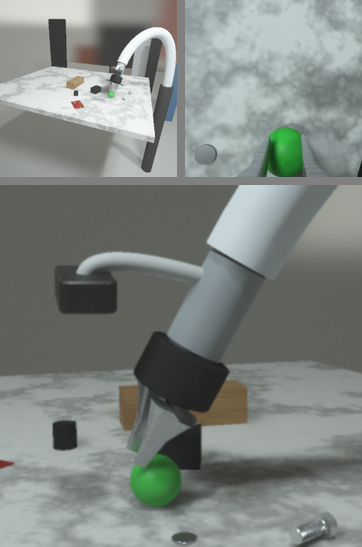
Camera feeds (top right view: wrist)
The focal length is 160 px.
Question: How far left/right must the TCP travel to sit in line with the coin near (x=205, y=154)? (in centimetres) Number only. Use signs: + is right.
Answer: -7.8

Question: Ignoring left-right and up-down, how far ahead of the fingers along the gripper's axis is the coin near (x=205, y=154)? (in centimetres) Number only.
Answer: 1.4

